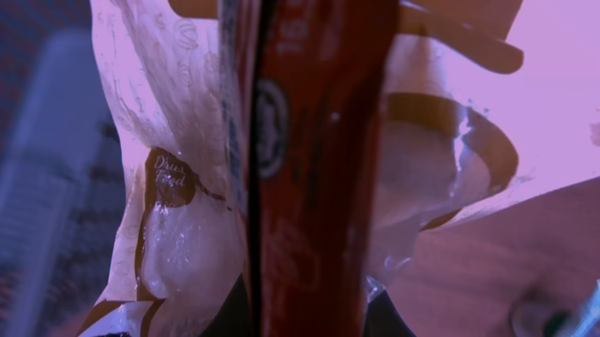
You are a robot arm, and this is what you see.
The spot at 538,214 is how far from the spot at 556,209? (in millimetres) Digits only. 34
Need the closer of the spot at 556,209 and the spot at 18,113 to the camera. spot at 18,113
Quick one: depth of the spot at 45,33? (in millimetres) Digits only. 435
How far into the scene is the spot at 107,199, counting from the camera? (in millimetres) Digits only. 431
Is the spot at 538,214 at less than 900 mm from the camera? Yes.
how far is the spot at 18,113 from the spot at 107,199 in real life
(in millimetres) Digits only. 174
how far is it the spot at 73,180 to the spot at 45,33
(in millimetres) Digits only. 217
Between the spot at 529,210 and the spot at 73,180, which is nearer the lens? spot at 73,180
